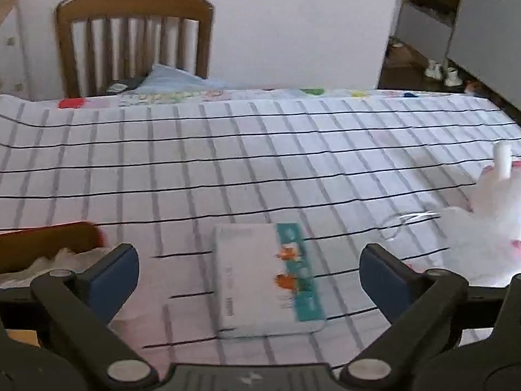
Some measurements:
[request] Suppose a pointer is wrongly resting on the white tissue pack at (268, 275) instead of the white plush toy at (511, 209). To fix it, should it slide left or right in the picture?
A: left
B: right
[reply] B
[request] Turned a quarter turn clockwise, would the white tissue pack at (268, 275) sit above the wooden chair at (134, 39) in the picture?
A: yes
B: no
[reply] B
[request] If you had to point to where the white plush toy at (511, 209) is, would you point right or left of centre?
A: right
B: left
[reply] A
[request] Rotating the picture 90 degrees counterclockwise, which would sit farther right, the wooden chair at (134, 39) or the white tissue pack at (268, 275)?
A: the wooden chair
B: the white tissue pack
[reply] B
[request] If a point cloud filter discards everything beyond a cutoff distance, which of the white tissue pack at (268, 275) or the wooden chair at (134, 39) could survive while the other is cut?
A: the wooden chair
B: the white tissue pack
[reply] B
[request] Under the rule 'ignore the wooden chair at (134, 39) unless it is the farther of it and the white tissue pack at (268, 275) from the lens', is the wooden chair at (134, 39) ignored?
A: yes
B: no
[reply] B
